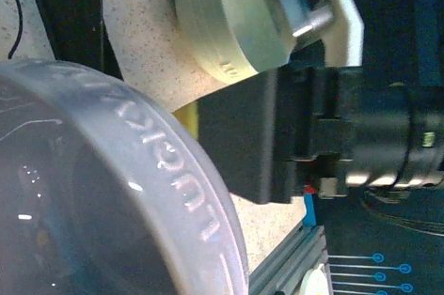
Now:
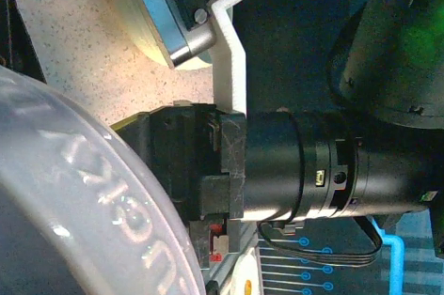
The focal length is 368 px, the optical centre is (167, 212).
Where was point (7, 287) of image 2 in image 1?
[99, 254]
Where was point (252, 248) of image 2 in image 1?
[322, 264]
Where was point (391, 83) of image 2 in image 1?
moved
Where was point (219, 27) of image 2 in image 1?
moved
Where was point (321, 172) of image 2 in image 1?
moved
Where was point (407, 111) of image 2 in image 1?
moved
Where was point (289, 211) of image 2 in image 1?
moved
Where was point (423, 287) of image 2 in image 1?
out of view
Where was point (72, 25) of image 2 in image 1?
[148, 53]
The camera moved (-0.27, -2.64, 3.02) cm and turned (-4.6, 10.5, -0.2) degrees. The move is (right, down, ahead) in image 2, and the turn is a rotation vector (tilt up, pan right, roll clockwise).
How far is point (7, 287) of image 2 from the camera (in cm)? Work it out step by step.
In image 1: (99, 254)
Lens distortion: small
With the camera's turn undone = (99, 254) rotated by (4.6, -10.5, 0.2) degrees = (26, 225)
Disparity in y = 225 − 287 = -62 px
Pixels from centre = 225 − 212 = 13 px
Depth = (focal length × move down − pixels from centre × move ahead) / disparity = (368 × (-2.64) − 13 × 3.02) / (-62) = (-971.52 − 39.26) / (-62) = -1010.78 / (-62) = 16.3 cm
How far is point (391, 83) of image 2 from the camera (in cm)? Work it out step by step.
In image 1: it moved, so can't triangulate
Estimated depth ≈ 14.4 cm
